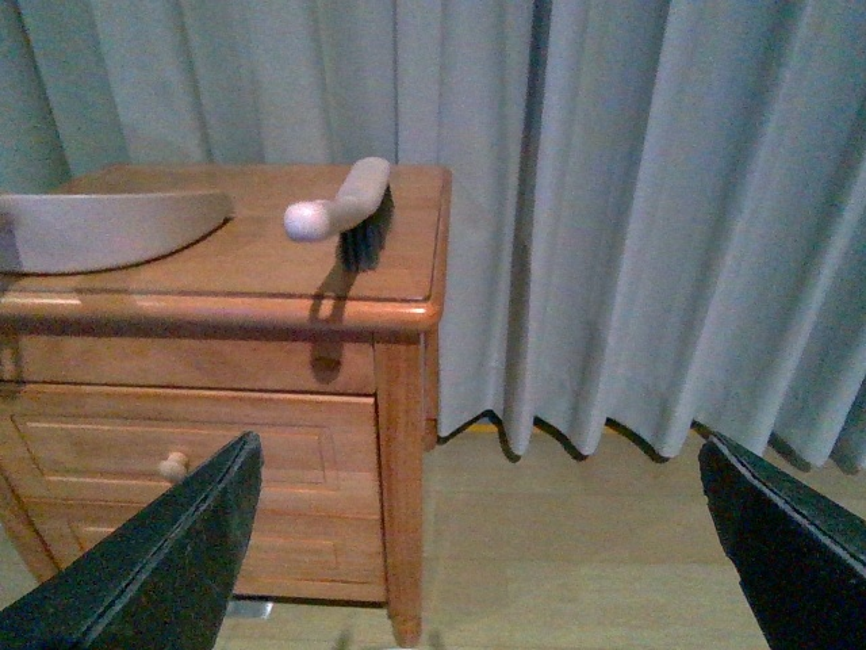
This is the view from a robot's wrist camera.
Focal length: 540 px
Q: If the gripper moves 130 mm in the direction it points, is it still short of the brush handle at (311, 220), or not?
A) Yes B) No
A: A
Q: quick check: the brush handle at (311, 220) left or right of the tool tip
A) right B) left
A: B
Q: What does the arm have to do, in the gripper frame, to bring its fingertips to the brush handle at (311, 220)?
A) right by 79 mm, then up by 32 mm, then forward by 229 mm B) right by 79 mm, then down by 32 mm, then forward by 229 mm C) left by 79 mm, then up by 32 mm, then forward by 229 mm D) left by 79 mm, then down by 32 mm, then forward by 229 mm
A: D
